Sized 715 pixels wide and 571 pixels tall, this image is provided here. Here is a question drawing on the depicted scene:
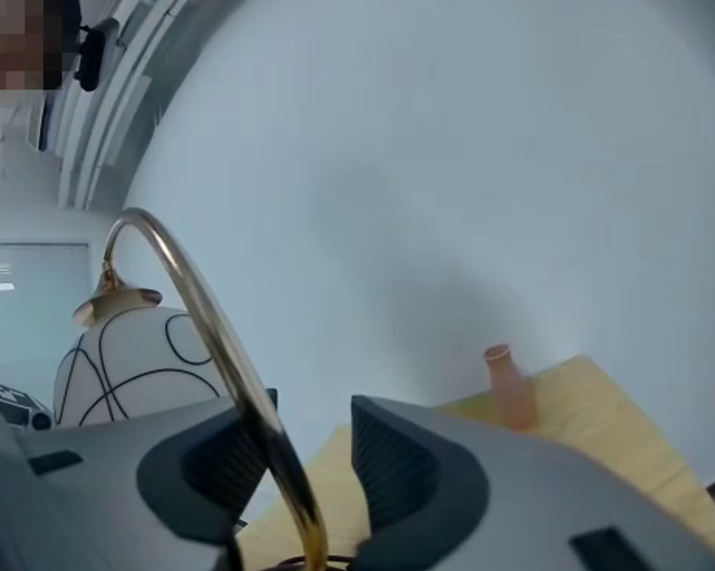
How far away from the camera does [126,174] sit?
136.8 cm

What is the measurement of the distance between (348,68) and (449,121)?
0.335m

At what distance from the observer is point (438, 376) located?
497mm

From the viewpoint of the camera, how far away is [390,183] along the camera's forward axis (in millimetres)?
505

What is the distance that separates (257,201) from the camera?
664 mm

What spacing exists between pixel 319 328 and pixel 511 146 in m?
0.608

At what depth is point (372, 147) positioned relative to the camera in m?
0.512

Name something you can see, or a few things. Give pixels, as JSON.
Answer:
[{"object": "stem", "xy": [215, 339]}]

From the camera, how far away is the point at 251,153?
665 mm

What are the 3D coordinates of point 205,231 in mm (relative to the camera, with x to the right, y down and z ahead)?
(-603, -219, 793)

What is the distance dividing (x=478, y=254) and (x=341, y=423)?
0.547 metres

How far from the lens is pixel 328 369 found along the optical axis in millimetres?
603

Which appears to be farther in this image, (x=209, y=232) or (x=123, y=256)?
(x=123, y=256)

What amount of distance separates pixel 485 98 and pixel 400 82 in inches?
8.05

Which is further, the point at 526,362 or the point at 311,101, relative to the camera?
the point at 311,101

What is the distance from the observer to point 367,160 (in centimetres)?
51.9

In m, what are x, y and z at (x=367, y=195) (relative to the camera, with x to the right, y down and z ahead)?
(0.027, -0.209, 0.528)
